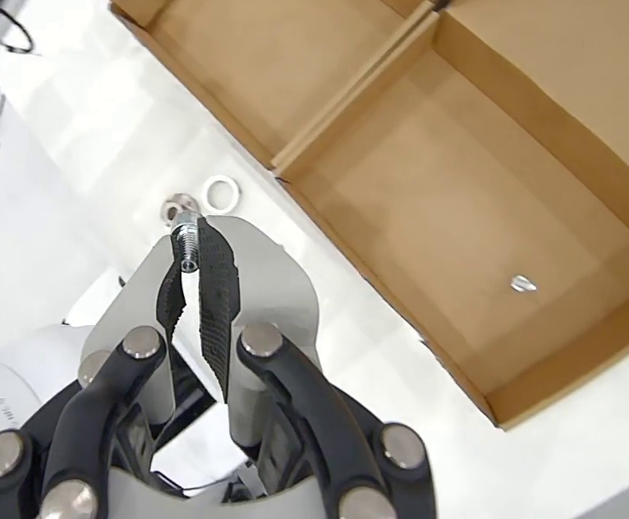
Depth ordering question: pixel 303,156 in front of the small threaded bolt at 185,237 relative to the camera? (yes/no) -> No.
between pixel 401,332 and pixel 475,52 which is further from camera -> Pixel 401,332.
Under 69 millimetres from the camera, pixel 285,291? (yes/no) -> No.
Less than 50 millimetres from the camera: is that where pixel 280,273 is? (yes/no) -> No.
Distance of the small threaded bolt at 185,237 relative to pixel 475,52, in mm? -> 372 millimetres.
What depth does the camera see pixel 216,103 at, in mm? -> 452 millimetres.
